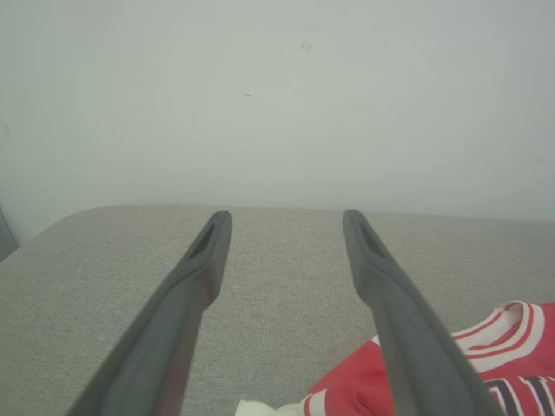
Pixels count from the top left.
> camera-to-point at (193, 25) minus camera-to-point at (485, 345)? I need it in mm. Tell me briefly.
Approximately 284 millimeters.
> how far is it the point at (314, 384) to the garment near (553, 353)
I need it in mm. Tell me briefly.
Straight line: 185 millimeters.
> Out of the garment near (553, 353) and the point at (491, 287), which is closer in? Tell me briefly.
Closer: the garment near (553, 353)
> Using depth, how far is the point at (485, 345) from the point at (429, 147)? I need it in mm. Tell me briefly.
465 millimeters
> Range to the point at (417, 53)? I need it in mm. Tell me briefly.
The point at (417, 53) sits about 506 millimeters away.
> Less than 400 millimeters between the lens and the point at (429, 147)?
no
> Tell me the distance between the point at (193, 25) and the point at (174, 327). I need it in mm. Tell me briefly.
Best guess: 579 millimeters.
> From this vantage point, how far off is the point at (174, 327)? I need it in mm. Tell me briefly.
66 millimeters from the camera.
